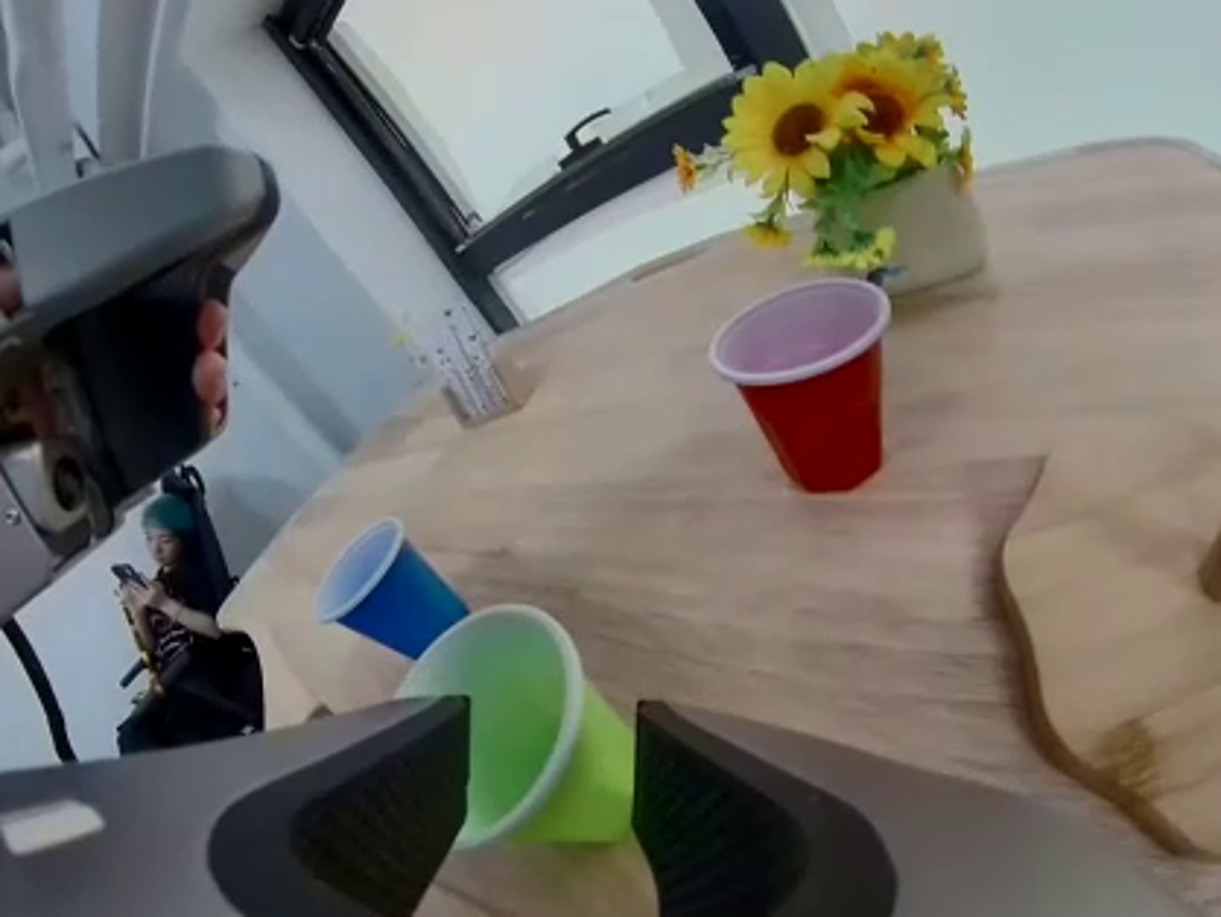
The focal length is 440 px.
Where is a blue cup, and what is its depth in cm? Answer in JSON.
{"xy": [387, 597], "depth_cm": 22.3}
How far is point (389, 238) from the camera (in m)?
1.017
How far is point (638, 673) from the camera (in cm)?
18.2
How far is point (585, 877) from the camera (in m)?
0.128
